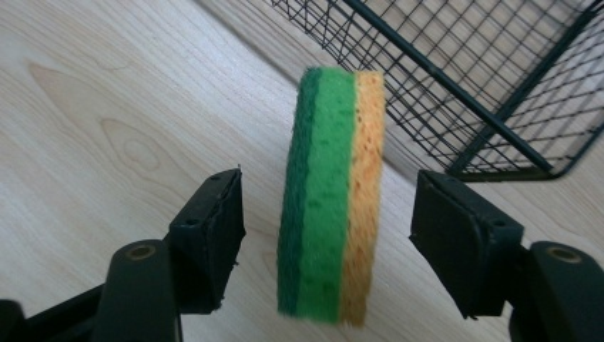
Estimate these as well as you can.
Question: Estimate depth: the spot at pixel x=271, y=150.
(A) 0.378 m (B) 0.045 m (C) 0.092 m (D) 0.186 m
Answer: D

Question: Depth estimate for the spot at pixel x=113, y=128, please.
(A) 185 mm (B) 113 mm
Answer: A

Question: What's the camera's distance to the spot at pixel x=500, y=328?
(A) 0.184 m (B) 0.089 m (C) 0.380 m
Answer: A

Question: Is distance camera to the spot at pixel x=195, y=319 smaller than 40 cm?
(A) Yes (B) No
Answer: A

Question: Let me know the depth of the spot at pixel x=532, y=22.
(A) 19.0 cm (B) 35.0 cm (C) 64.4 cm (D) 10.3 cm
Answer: A

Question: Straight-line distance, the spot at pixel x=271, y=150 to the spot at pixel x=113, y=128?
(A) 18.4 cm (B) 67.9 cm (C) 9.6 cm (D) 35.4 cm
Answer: C

